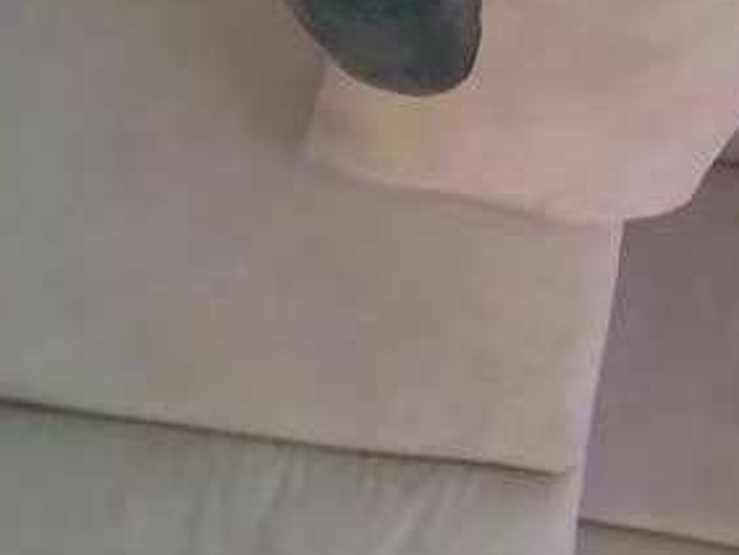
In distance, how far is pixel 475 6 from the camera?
9.3 cm

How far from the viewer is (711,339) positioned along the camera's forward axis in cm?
82.8

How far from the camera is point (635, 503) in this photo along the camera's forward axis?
855 millimetres

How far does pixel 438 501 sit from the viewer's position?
0.708 metres

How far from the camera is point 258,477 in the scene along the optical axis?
733 millimetres

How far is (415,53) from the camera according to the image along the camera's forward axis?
8.8cm

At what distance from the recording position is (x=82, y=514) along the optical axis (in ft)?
2.522

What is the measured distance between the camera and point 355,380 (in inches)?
28.70
